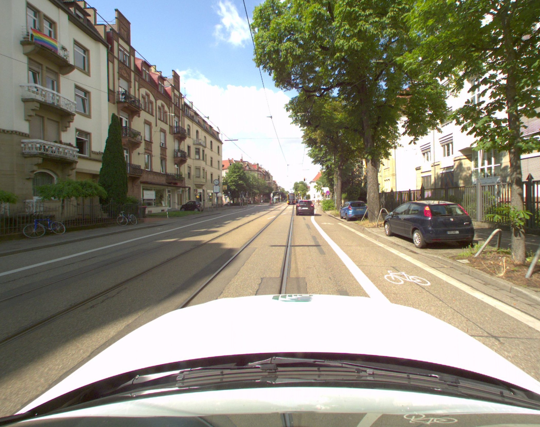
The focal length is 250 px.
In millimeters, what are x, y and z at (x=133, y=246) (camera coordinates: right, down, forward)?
(-4801, 1119, 9421)

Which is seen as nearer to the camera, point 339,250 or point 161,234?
point 339,250

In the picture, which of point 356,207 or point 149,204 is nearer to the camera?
point 356,207

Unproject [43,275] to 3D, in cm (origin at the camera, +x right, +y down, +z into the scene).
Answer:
(-490, 131, 598)

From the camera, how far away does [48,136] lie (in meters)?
18.6

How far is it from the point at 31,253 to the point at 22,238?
11.7ft

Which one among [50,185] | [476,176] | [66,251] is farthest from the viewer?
[476,176]

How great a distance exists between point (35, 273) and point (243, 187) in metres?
73.0

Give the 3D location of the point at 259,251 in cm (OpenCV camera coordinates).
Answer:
(-27, 109, 762)

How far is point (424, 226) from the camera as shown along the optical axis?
7.46 m

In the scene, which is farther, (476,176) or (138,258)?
(476,176)

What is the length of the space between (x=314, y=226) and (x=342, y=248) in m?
6.41

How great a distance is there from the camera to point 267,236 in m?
10.6

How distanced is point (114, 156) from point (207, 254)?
14.2m

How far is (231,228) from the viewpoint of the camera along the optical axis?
556 inches

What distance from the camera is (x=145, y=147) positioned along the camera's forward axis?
99.4ft

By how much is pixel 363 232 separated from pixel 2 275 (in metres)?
11.8

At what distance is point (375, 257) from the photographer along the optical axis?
6.51 m

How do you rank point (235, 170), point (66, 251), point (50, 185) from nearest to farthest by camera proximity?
point (66, 251)
point (50, 185)
point (235, 170)

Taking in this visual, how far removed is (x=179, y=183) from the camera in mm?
36932

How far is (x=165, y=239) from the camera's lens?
35.8ft

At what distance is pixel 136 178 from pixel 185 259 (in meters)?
24.5

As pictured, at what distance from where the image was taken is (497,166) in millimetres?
18772
